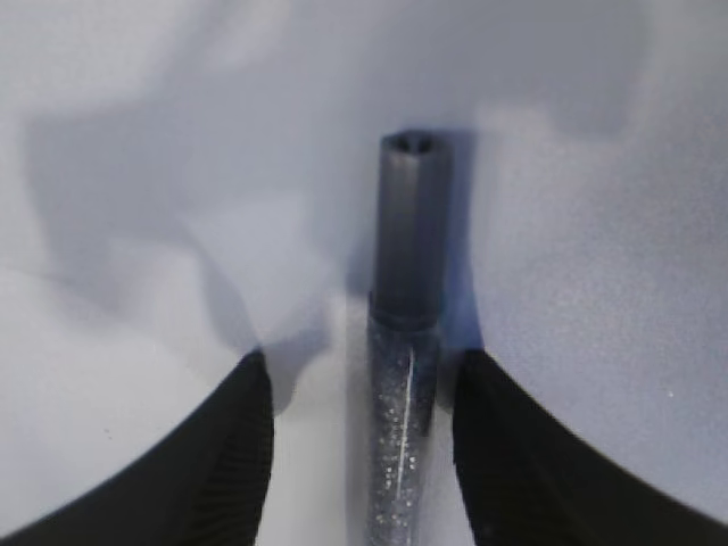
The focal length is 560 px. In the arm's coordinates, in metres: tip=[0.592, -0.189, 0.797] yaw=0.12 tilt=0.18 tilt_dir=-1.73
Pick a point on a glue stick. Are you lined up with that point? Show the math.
Glue stick: at (404, 377)
Spot straight below the gripper: (360, 368)
Offset right in the picture ~ 0.008 m
Offset up in the picture ~ 0.010 m
Picture right, in the arm's axes = (cos(yaw), sin(yaw)) = (cos(0.12), sin(0.12)) = (0.993, 0.120)
Picture up, in the arm's axes = (-sin(yaw), cos(yaw)) = (-0.120, 0.993)
Move = offset right * picture right + offset up * picture up = 0.008 * (0.993, 0.120) + 0.010 * (-0.120, 0.993) = (0.007, 0.011) m
Goal = tip + move = (0.592, -0.189) + (0.007, 0.011) = (0.599, -0.178) m
Distance to move = sqrt(0.007**2 + 0.011**2) = 0.013 m
Lined up (within 0.02 m)? 0.013 < 0.02, so yes
